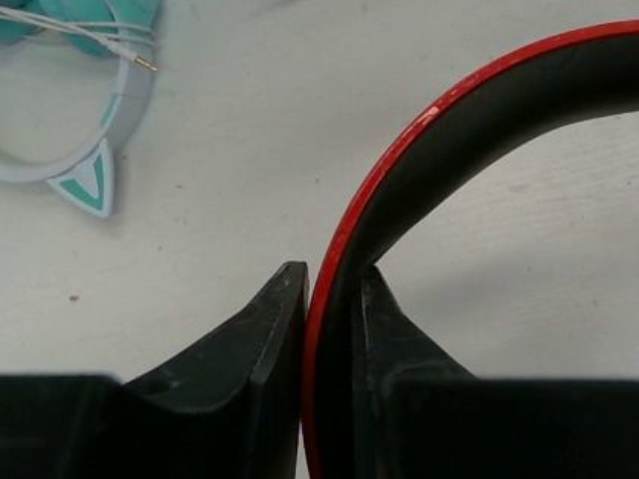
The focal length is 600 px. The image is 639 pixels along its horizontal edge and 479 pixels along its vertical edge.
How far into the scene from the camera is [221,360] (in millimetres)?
87

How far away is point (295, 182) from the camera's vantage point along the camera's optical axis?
1.263 ft

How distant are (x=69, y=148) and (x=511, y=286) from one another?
31.3 centimetres

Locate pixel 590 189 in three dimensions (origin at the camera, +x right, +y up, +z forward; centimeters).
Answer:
(15.9, 2.9, 33.9)

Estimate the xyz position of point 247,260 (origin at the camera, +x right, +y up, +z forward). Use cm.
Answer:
(-4.5, -1.3, 38.9)

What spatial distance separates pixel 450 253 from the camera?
357 mm

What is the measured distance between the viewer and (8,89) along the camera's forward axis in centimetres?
44.5

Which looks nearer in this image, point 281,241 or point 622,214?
point 622,214

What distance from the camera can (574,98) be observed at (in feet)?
0.428

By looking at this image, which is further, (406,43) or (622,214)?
(406,43)

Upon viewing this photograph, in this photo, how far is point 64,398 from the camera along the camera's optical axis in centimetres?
3.5

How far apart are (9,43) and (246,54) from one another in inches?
7.40

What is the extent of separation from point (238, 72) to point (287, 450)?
0.335 meters

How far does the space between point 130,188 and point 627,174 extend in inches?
12.47

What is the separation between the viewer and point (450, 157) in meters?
0.127

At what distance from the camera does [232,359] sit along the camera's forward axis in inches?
3.46

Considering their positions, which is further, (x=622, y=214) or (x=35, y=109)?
(x=35, y=109)

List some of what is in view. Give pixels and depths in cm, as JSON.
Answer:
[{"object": "red headphones", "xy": [563, 67], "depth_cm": 12.4}]
